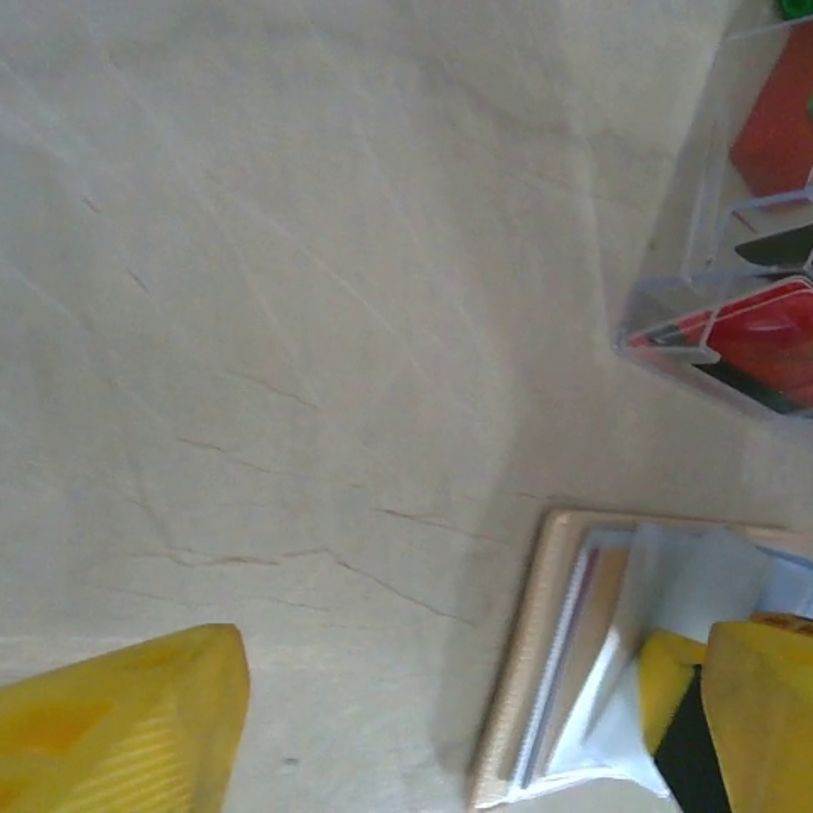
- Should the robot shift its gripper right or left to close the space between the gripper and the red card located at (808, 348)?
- right
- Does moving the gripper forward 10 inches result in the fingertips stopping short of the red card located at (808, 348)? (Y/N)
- N
